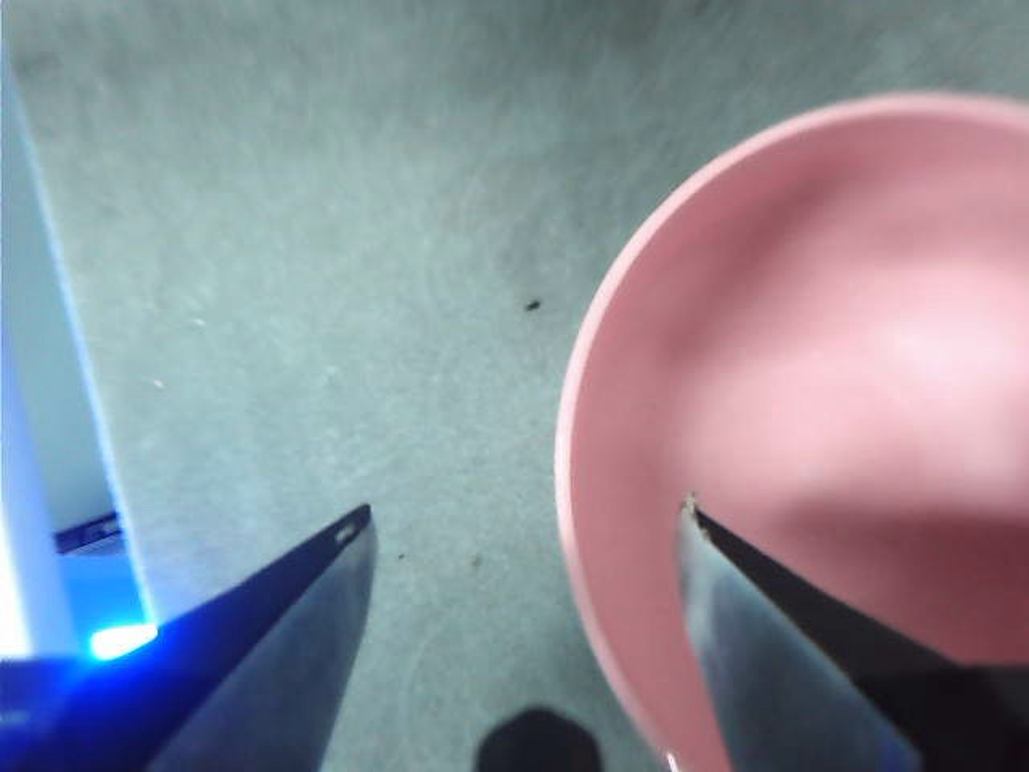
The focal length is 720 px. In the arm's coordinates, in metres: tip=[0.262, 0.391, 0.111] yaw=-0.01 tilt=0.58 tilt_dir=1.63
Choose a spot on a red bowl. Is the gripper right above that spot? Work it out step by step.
Red bowl: pixel (801, 353)
Spot straight below the gripper: (536, 527)
Offset right in the image ~ 0.076 m
Offset up in the image ~ 0.050 m
Image right, in the arm's axes = (cos(yaw), sin(yaw)) = (cos(-0.01), sin(-0.01)) = (1.000, -0.010)
Image up, in the arm's axes = (-sin(yaw), cos(yaw)) = (0.010, 1.000)
Move = offset right * image right + offset up * image up = 0.076 * (1.000, -0.010) + 0.050 * (0.010, 1.000) = (0.076, 0.049) m
Target = tip + move = (0.262, 0.391) + (0.076, 0.049) = (0.338, 0.440) m
Distance to move = sqrt(0.076**2 + 0.049**2) = 0.090 m
Lined up (within 0.02 m)? 0.090 >= 0.02, so no
